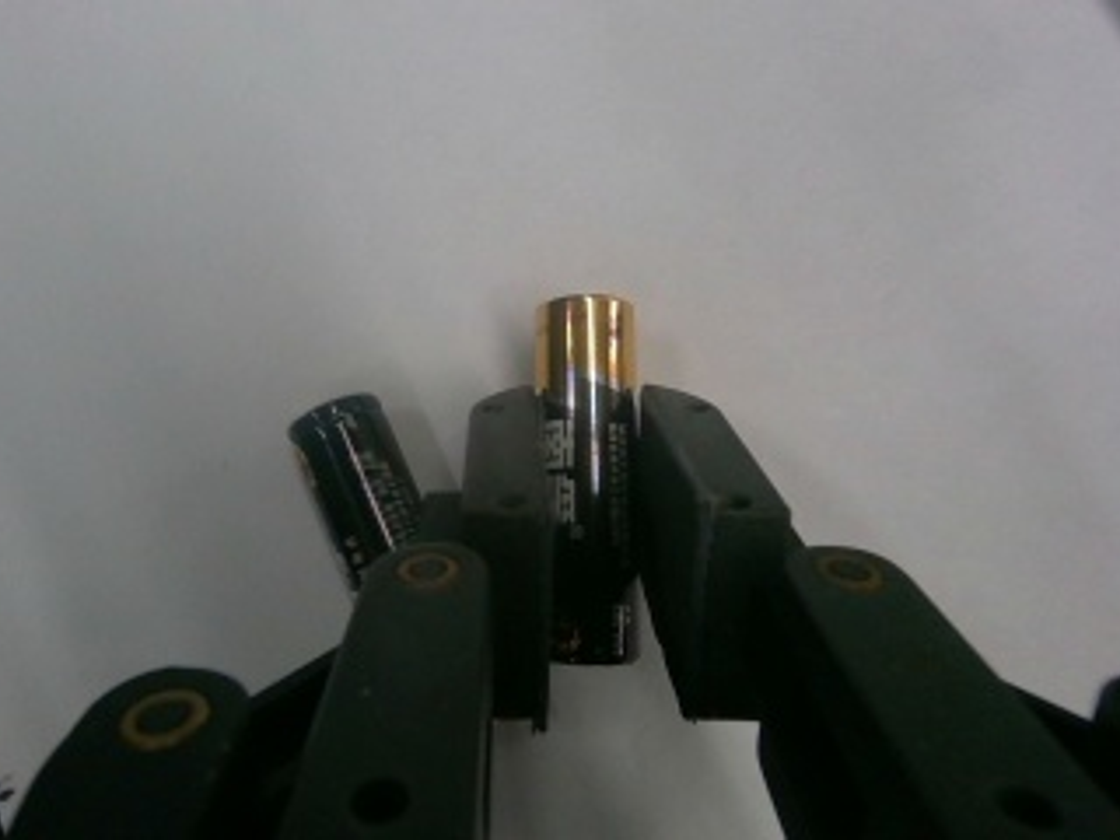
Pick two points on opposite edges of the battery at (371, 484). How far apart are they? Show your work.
Real size ≈ 1.4 cm
Opposite edges: (315, 506), (407, 471)
Size in the image = √((407 − 315)² + (506 − 471)²) = 98 px
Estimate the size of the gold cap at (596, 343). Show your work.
Real size ≈ 1.2 cm
Opposite edges: (537, 343), (631, 343)
Size in the image = 631 − 537 = 94 px
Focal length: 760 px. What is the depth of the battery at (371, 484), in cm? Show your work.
Depth = focal length × real size / size in the image = 760 × 1.4 / 98 = 10.9 cm
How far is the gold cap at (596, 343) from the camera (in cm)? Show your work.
Depth = focal length × real size / size in the image = 760 × 1.2 / 94 = 9.7 cm
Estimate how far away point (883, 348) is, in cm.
12.0
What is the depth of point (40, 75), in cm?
13.1
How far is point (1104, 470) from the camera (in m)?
0.12
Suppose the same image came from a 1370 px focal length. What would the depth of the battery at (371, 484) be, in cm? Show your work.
Depth = focal length × real size / size in the image = 1370 × 1.4 / 98 = 19.6 cm
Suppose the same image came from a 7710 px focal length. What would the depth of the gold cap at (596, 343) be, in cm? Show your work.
Depth = focal length × real size / size in the image = 7710 × 1.2 / 94 = 98.4 cm
